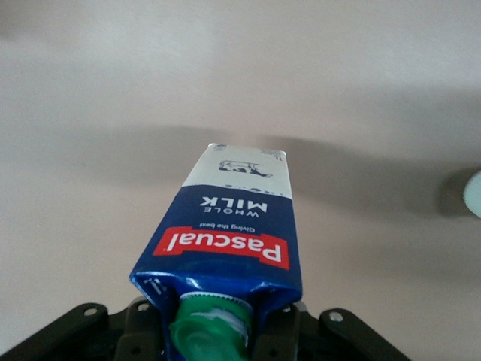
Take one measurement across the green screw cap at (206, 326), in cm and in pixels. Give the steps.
True size ≈ 3.1 cm
Edges: (170, 326), (250, 326)
Size in the image = 250 - 170 = 80 px
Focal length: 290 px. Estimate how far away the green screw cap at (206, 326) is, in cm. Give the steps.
Depth = focal length * true size / size in the image = 290 * 3.1 / 80 = 11.2 cm
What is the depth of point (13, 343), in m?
0.62
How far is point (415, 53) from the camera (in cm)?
35.4
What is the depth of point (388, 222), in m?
0.44
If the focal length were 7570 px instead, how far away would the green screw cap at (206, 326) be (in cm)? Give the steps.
Depth = focal length * true size / size in the image = 7570 * 3.1 / 80 = 293.3 cm
